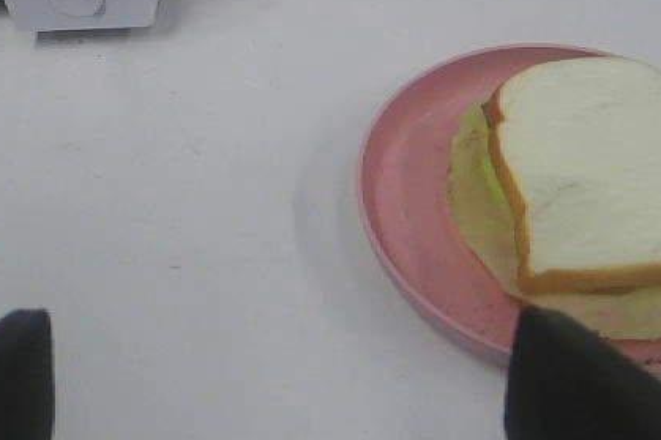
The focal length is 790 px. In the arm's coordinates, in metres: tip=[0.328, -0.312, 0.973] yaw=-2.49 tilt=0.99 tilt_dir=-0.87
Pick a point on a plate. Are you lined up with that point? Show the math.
Plate: pixel (409, 191)
Where the gripper would land if lowered vertically: below the image
Error right in the image ≈ 0.059 m
Error up in the image ≈ 0.195 m
Image right, in the arm's axes = (cos(yaw), sin(yaw)) = (cos(-2.49), sin(-2.49)) = (-0.795, -0.606)
Image up, in the arm's axes = (-sin(yaw), cos(yaw)) = (0.606, -0.795)
Move = error right × image right + error up × image up = 0.059 × (-0.795, -0.606) + 0.195 × (0.606, -0.795) = (0.071, -0.191) m
Target = tip + move = (0.328, -0.312) + (0.071, -0.191) = (0.399, -0.503) m
Length of the move = √(0.071² + (-0.191)²) = 0.204 m
Lined up (within 0.02 m)? 0.204 ≥ 0.02, so no
